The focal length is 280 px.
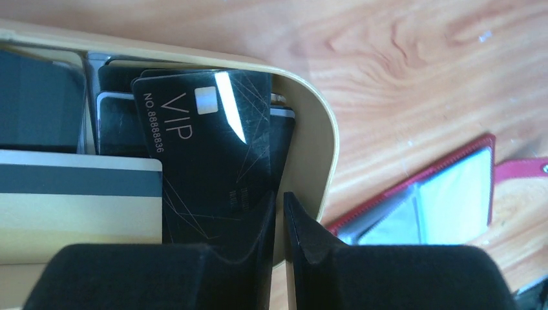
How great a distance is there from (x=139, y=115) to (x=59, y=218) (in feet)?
0.198

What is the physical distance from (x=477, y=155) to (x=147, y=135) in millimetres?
225

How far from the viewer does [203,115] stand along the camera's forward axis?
0.391 ft

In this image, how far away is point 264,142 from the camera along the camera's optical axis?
0.432 ft

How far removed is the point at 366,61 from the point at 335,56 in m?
0.020

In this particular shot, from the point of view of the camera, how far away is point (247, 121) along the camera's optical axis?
4.95 inches

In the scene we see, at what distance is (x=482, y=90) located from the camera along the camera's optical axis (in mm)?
196

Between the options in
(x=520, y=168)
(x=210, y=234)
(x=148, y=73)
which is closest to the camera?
(x=148, y=73)

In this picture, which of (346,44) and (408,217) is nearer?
(346,44)

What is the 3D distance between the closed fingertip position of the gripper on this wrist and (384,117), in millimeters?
86

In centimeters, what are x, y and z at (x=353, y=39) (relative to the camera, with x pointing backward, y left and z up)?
(-14.9, -4.0, 6.4)

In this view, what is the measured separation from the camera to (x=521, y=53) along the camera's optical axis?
193mm

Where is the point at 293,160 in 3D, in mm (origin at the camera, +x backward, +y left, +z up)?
(-147, -8, -1)

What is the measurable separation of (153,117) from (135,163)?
2.2 cm

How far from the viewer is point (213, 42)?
0.418ft

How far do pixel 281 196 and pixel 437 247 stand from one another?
4.57 inches

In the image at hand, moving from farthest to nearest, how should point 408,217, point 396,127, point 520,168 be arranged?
point 520,168, point 408,217, point 396,127

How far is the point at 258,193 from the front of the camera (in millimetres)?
140

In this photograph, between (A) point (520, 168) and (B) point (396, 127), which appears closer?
(B) point (396, 127)

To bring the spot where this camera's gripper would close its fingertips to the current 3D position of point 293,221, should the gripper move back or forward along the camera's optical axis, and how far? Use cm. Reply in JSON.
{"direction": "back", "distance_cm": 5.3}

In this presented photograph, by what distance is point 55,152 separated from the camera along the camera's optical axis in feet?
0.377

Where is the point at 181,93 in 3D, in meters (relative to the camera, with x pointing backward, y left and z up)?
(-0.114, 0.040, 0.026)

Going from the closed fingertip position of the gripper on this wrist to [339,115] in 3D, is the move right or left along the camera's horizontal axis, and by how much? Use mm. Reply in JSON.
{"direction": "right", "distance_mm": 37}

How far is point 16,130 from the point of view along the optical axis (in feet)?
0.353

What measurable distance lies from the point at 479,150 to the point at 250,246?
0.698 feet

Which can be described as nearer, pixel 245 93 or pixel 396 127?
pixel 245 93

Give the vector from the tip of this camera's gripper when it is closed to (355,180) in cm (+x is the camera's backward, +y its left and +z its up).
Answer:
(-4.4, -5.4, 0.3)
